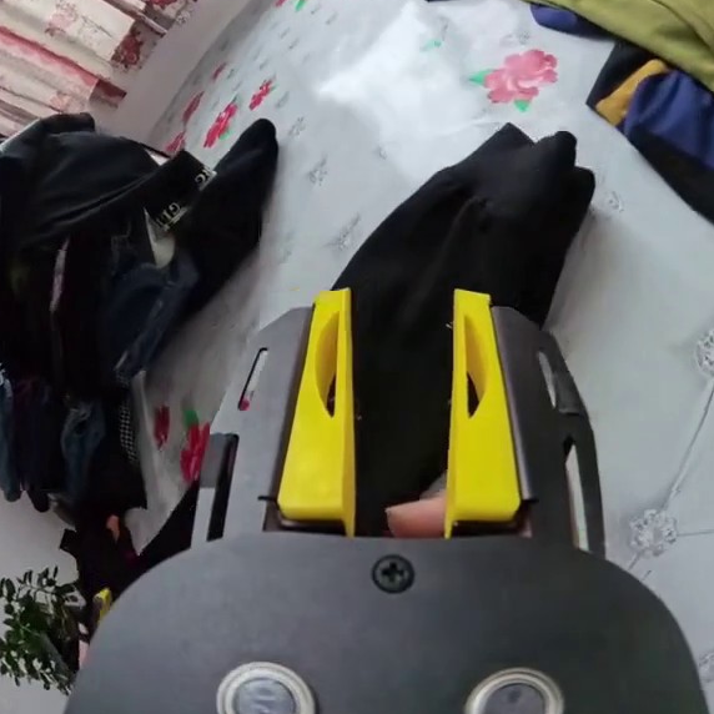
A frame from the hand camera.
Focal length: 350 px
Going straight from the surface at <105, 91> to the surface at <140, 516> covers 142.0 centimetres.
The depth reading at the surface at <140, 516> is 66.5 centimetres.
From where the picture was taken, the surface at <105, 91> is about 87.3 centimetres away.
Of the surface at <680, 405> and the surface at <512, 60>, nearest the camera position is the surface at <680, 405>.
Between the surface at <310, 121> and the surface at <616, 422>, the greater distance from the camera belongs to the surface at <310, 121>.
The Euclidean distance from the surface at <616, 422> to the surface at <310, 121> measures 53.2 centimetres.
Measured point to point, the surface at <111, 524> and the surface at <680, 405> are 101.9 centimetres apart.
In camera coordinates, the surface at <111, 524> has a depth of 68.7 centimetres.
